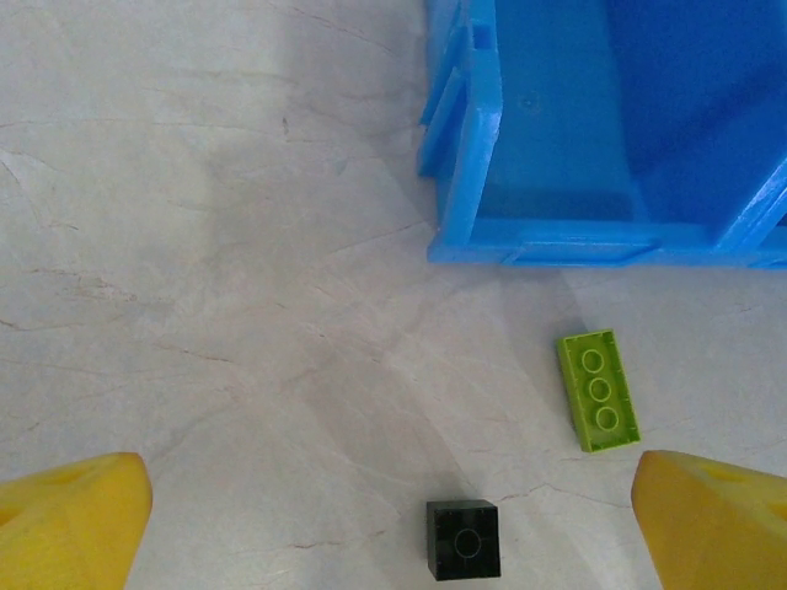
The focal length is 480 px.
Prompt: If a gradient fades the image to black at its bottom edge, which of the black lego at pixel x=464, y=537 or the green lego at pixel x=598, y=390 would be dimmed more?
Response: the black lego

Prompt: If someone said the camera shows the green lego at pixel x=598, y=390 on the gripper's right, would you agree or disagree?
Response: agree

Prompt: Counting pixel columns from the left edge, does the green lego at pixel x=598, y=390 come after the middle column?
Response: yes

